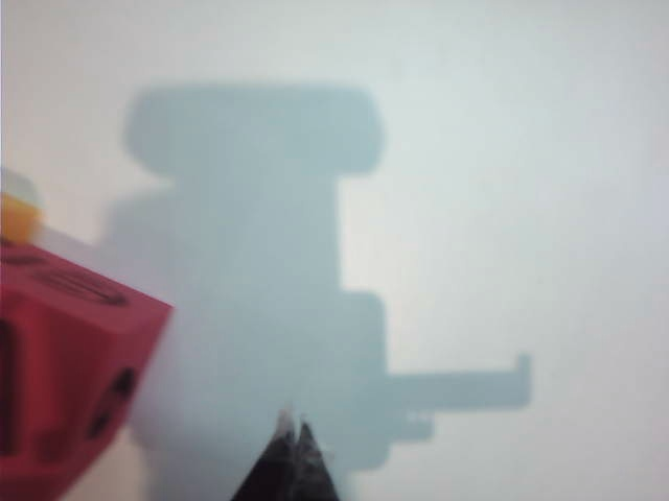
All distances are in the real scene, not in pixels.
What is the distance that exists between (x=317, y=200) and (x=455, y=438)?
100 mm

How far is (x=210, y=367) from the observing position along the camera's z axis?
16.2 cm

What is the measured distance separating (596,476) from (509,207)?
0.358 feet

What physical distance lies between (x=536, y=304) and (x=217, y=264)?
114 mm

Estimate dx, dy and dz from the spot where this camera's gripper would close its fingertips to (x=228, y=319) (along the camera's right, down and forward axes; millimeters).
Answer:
(-29, -13, 65)

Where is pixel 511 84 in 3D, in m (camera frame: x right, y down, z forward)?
(0.059, -0.056, 0.163)

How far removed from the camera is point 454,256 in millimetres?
168

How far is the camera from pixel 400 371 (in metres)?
0.169

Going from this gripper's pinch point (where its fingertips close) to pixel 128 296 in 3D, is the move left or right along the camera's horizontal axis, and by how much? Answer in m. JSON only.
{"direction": "left", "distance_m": 0.056}

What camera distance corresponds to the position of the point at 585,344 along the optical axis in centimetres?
17.7

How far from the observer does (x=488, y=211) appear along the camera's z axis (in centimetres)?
16.8

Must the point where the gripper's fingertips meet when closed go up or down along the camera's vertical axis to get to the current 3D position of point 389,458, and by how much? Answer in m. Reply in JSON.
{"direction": "down", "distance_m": 0.038}

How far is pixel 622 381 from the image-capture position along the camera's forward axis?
0.590 ft

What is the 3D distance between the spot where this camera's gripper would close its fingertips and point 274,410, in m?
0.074

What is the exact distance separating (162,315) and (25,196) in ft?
0.186

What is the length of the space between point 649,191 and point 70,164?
0.199 metres

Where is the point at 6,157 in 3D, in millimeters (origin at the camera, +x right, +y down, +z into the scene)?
(-103, -28, 147)

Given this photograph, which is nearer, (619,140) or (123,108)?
(123,108)

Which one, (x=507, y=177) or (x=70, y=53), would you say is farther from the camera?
(x=507, y=177)

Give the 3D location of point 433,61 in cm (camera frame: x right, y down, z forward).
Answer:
(3.1, -6.3, 15.9)

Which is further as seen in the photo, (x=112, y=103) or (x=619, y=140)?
(x=619, y=140)

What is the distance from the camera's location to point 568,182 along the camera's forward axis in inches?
6.69

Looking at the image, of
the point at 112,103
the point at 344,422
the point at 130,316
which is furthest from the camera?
the point at 344,422

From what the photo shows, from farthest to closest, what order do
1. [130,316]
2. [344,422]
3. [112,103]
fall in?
[344,422] → [112,103] → [130,316]

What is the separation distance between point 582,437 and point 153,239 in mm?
171

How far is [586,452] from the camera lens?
0.180 m

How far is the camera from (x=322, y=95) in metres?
0.156
